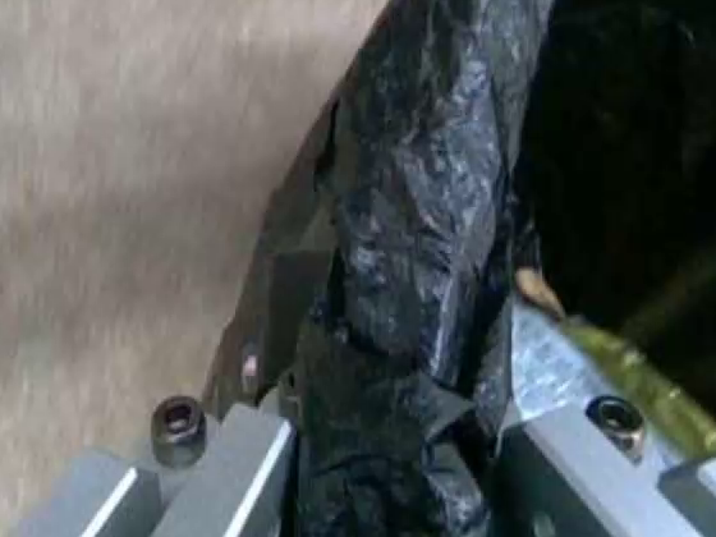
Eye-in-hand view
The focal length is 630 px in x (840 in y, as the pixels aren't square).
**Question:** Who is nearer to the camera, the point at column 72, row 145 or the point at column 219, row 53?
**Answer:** the point at column 72, row 145

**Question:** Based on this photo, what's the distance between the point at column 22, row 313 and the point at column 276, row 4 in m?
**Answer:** around 0.187 meters

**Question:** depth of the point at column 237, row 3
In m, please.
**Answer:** around 0.339 meters

